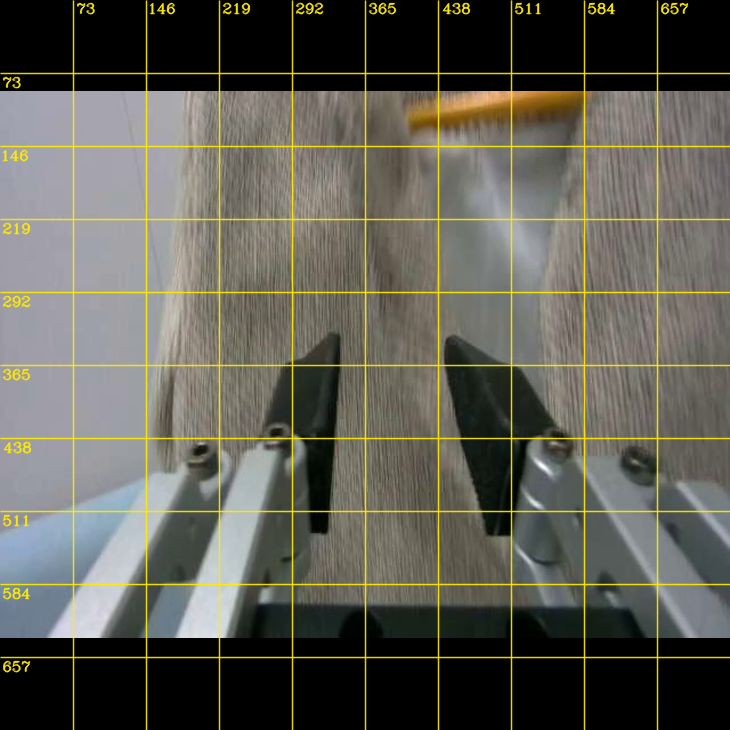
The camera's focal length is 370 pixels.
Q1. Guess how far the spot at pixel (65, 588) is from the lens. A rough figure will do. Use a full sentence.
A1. The distance between the lens and the spot at pixel (65, 588) is 45 cm.

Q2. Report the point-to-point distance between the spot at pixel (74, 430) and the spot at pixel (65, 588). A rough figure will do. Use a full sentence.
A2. The Euclidean distance from the spot at pixel (74, 430) to the spot at pixel (65, 588) measures 18 cm.

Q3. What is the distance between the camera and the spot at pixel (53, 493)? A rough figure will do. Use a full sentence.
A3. In this image, the depth of the spot at pixel (53, 493) is roughly 53 cm.

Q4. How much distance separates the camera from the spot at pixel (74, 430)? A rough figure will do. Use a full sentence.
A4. The distance from the camera to the spot at pixel (74, 430) is 54 cm.

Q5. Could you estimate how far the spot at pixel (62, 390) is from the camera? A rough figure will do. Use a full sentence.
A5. The distance between the lens and the spot at pixel (62, 390) is 54 cm.

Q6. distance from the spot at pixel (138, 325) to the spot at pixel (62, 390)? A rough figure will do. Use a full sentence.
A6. The real-world distance between the spot at pixel (138, 325) and the spot at pixel (62, 390) is approximately 12 cm.

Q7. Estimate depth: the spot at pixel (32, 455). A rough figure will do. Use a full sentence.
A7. The z-distance from the camera to the spot at pixel (32, 455) is 52 cm.

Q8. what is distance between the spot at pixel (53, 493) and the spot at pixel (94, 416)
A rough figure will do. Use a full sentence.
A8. Taking depth into account, the spot at pixel (53, 493) and the spot at pixel (94, 416) are 10 cm apart.

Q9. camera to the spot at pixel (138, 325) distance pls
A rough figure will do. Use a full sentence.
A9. The picture puts the spot at pixel (138, 325) at a depth of 58 cm.

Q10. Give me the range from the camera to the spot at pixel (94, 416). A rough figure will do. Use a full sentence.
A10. The depth at the spot at pixel (94, 416) is 55 cm.

